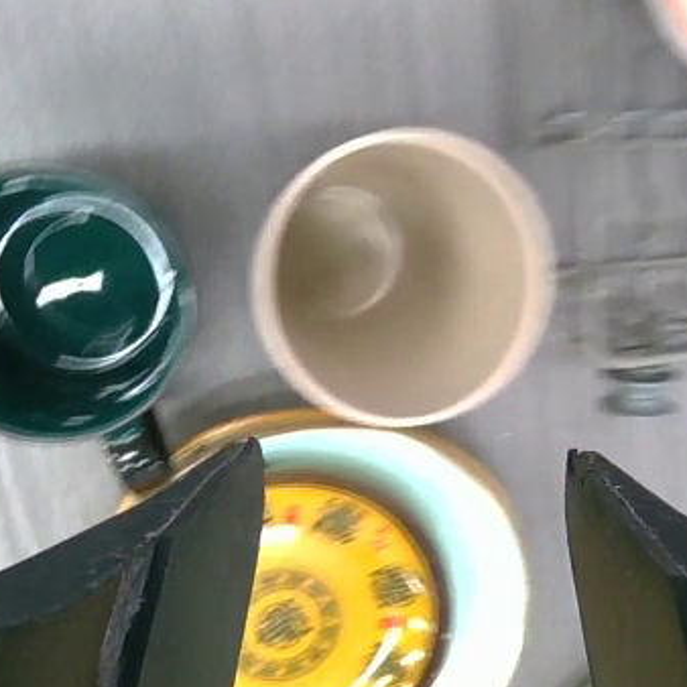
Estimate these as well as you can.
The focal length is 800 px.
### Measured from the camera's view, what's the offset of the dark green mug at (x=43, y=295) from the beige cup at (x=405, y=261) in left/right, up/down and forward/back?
left by 0.143 m; down by 0.019 m; back by 0.045 m

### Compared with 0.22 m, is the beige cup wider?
no

